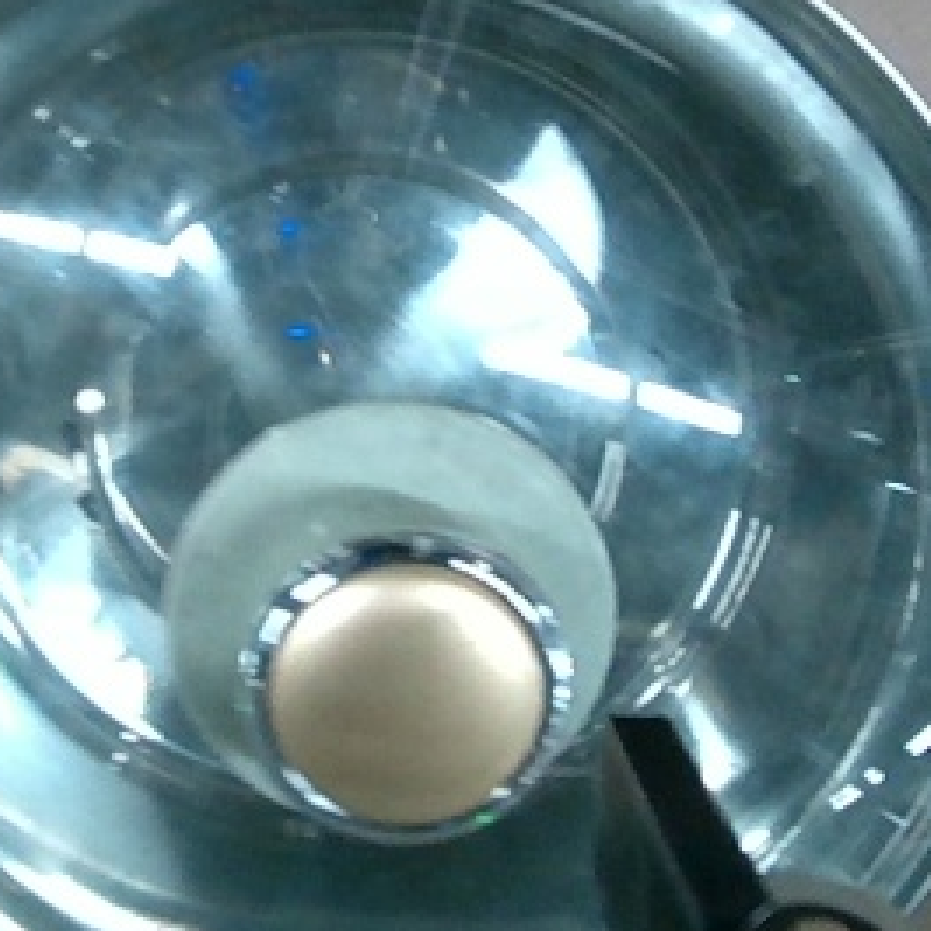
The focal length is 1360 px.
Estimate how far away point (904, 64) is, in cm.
36.4
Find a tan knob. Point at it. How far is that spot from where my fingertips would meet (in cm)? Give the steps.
Where the fingertips would meet: pixel (209, 787), depth ≈ 16.4 cm
Tan knob: pixel (404, 677), depth ≈ 18.4 cm
Ahead = object depth - fingertip depth = 18.4 - 16.4 = 2.0 cm
Right of the fingertips ≈ 2.5 cm
Down from the fingertips ≈ -0.8 cm
Straight-line distance = √(ahead² + right² + down²) = √(2.0² + 2.5² + (-0.8)²) = 3.3 cm
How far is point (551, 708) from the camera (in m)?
0.187
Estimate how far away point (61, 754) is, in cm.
27.7
